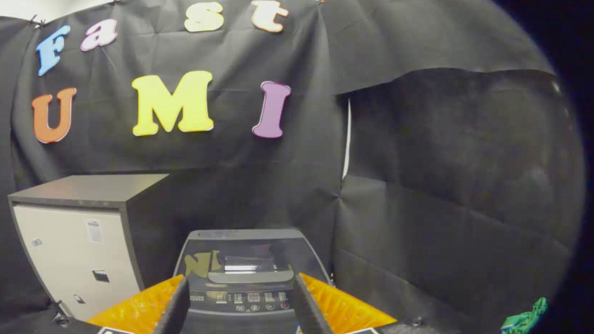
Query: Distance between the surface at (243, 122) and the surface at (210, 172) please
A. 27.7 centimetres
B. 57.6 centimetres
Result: A
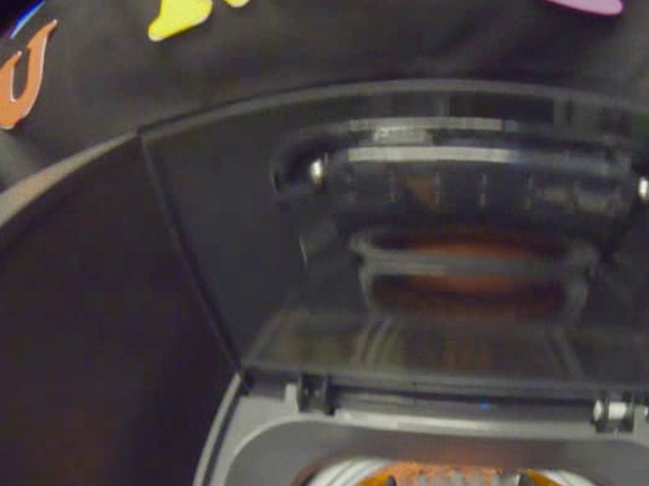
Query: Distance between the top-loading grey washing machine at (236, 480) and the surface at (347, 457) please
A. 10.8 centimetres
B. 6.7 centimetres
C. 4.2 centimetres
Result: A
